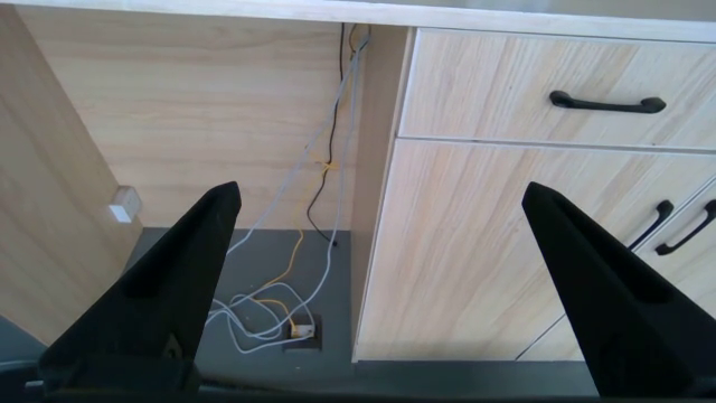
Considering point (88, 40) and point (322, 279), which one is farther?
point (322, 279)

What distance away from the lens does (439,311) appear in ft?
2.584

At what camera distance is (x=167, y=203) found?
1279mm

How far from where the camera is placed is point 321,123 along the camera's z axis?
1027mm

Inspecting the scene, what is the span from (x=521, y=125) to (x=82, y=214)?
1.138 meters

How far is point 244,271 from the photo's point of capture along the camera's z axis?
127.0cm

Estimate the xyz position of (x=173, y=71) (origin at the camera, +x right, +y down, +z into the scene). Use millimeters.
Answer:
(-449, -366, 917)

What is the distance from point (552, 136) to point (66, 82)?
1106 millimetres

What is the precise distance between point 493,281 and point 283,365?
0.691 metres

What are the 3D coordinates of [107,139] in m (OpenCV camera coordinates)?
(-0.711, -0.232, 1.073)

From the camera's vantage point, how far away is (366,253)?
71.5 cm

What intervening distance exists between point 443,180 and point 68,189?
1.001m

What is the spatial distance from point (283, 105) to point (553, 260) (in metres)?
0.963

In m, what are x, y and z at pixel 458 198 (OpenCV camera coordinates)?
(0.138, -0.028, 0.518)

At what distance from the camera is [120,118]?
1019mm

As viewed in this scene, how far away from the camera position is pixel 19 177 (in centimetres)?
85.2

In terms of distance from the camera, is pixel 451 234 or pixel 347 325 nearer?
pixel 451 234

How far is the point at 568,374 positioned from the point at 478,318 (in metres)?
0.498

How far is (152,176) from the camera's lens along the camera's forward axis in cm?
118.1

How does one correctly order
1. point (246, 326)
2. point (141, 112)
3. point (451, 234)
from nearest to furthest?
point (451, 234) < point (141, 112) < point (246, 326)

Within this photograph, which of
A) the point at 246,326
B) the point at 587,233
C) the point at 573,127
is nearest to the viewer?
the point at 587,233

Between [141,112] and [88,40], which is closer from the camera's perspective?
[88,40]

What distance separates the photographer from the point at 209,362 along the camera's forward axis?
110.3 cm
